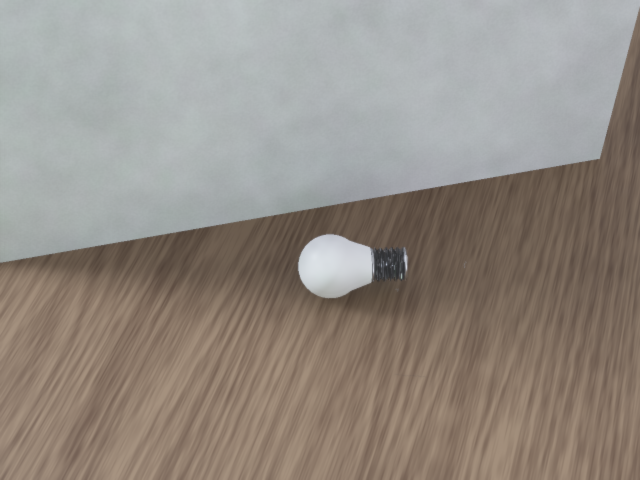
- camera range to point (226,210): 42.4cm
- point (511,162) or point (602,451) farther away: Point (511,162)
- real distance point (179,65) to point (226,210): 6.8cm
